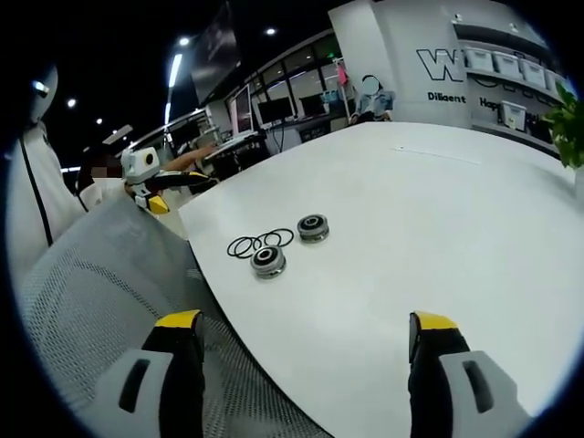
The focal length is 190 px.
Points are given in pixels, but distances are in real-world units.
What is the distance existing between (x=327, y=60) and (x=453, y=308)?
4.128m

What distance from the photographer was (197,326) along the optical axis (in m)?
0.087

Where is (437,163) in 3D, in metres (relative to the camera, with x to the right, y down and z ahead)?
(0.324, -0.141, 0.359)

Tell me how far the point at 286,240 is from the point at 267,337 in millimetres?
143

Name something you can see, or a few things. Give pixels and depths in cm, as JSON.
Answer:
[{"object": "wheels", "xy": [312, 227], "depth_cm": 24.8}]

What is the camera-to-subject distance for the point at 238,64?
1.633 feet

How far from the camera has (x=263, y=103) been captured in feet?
7.865

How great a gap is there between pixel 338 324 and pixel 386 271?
0.075m

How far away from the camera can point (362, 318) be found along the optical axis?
0.149 metres

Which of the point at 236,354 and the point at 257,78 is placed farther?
the point at 257,78

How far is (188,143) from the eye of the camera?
3.168 m

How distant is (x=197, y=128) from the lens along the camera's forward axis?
3093 millimetres

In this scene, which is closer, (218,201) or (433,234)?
(433,234)

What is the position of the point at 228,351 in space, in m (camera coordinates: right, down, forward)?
(-0.073, 0.130, 0.154)

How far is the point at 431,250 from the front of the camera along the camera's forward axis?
0.599 ft

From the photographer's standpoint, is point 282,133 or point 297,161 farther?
point 282,133

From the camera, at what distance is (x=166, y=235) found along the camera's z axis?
0.320 m

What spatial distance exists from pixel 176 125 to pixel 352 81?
489.9cm
